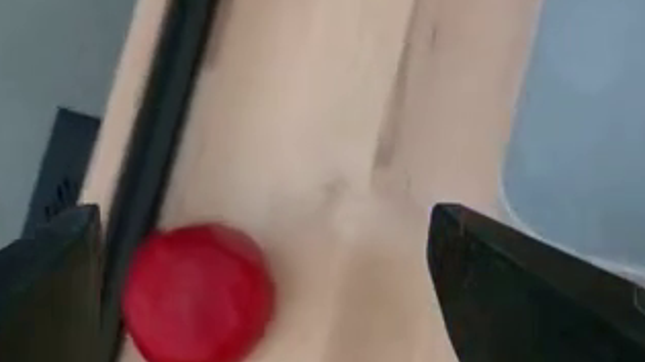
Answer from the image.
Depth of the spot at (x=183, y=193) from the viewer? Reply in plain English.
The spot at (x=183, y=193) appears at a camera distance of 32 centimetres.
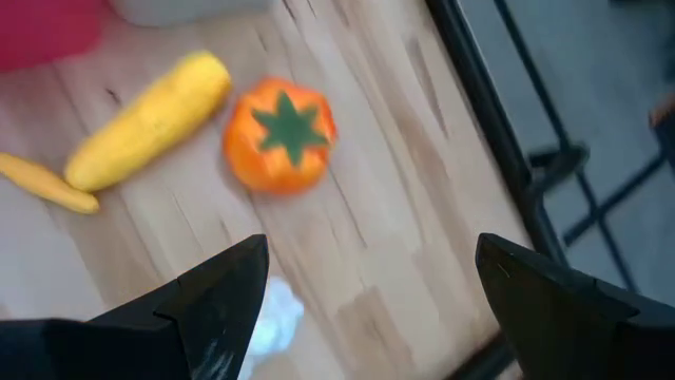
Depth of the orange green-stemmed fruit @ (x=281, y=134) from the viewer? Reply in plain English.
The orange green-stemmed fruit @ (x=281, y=134) appears at a camera distance of 22 centimetres.
